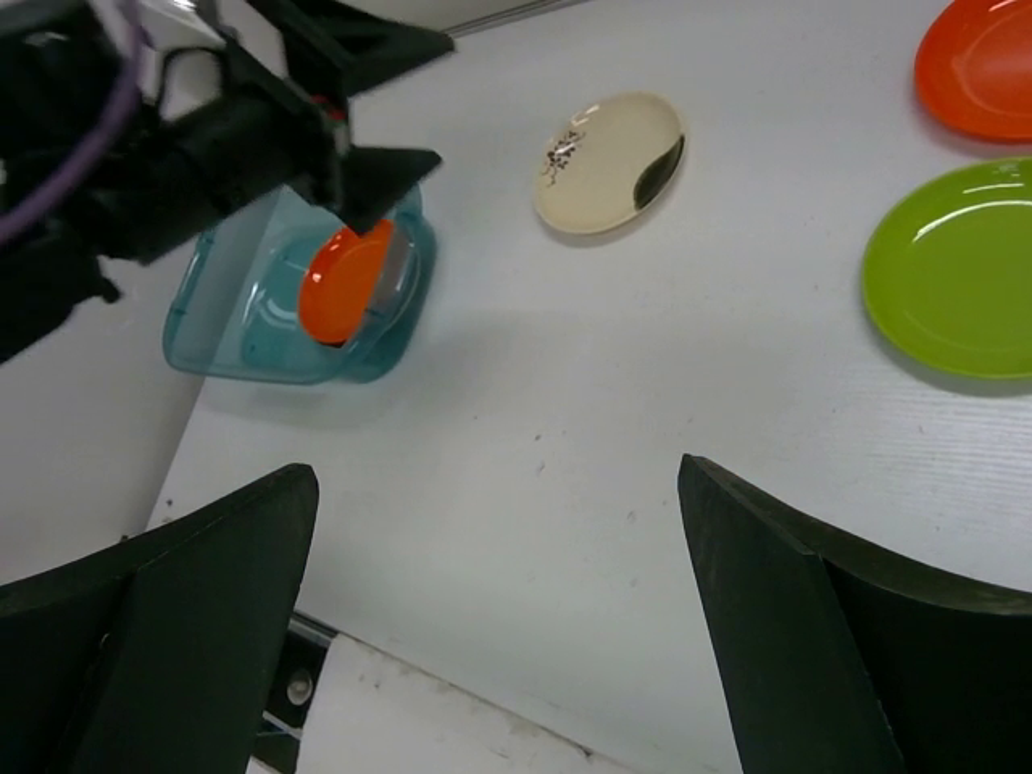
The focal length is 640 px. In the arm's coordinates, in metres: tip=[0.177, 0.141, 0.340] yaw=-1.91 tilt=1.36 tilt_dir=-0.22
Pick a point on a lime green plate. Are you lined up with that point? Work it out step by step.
Lime green plate: pixel (947, 262)
Going straight down, the gripper lands at: (776, 612)
Error right in the picture ≈ 0.147 m
Error up in the picture ≈ 0.202 m
Picture right, in the arm's axes = (cos(yaw), sin(yaw)) = (cos(-1.91), sin(-1.91)) = (-0.333, -0.943)
Picture up, in the arm's axes = (-sin(yaw), cos(yaw)) = (0.943, -0.333)
Move = error right × picture right + error up × picture up = 0.147 × (-0.333, -0.943) + 0.202 × (0.943, -0.333) = (0.142, -0.206) m
New position = tip + move = (0.177, 0.141) + (0.142, -0.206) = (0.319, -0.065) m
Distance to move = √(0.142² + (-0.206)²) = 0.250 m
Lined up (within 0.02 m)? 0.250 ≥ 0.02, so no
